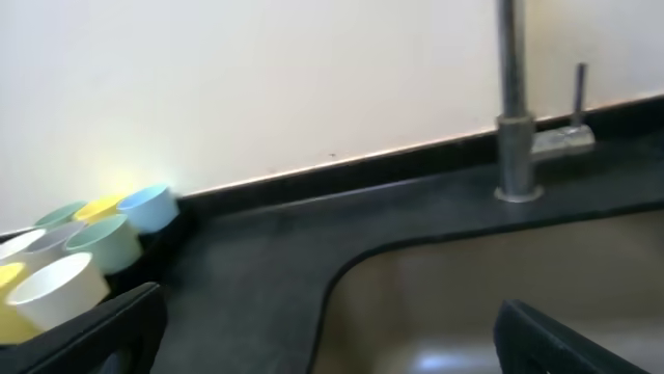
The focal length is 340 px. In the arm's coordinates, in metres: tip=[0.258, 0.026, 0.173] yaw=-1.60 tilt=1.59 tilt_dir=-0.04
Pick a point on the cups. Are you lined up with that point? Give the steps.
Cups: pixel (93, 244)
Where the gripper would land if lowered vertically: below the picture
Error right in the picture ≈ -0.329 m
Error up in the picture ≈ 0.256 m
Picture right, in the arm's axes = (cos(yaw), sin(yaw)) = (cos(-1.60), sin(-1.60)) = (-0.029, -1.000)
Picture up, in the arm's axes = (-sin(yaw), cos(yaw)) = (1.000, -0.029)
Move = error right · picture right + error up · picture up = -0.329 · (-0.029, -1.000) + 0.256 · (1.000, -0.029) = (0.266, 0.322) m
New position = tip + move = (0.258, 0.026) + (0.266, 0.322) = (0.524, 0.348) m
Length of the move = √(0.266² + 0.322²) = 0.418 m
Lined up (within 0.02 m)? 0.418 ≥ 0.02, so no
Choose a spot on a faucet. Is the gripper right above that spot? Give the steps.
Faucet: pixel (515, 104)
Where the gripper would land if lowered vertically: below the picture
Error right in the picture ≈ 0.175 m
Error up in the picture ≈ 0.283 m
Picture right, in the arm's axes = (cos(yaw), sin(yaw)) = (cos(-1.60), sin(-1.60)) = (-0.029, -1.000)
Picture up, in the arm's axes = (-sin(yaw), cos(yaw)) = (1.000, -0.029)
Move = error right · picture right + error up · picture up = 0.175 · (-0.029, -1.000) + 0.283 · (1.000, -0.029) = (0.278, -0.183) m
New position = tip + move = (0.258, 0.026) + (0.278, -0.183) = (0.536, -0.157) m
Length of the move = √(0.278² + (-0.183)²) = 0.333 m
Lined up (within 0.02 m)? 0.333 ≥ 0.02, so no
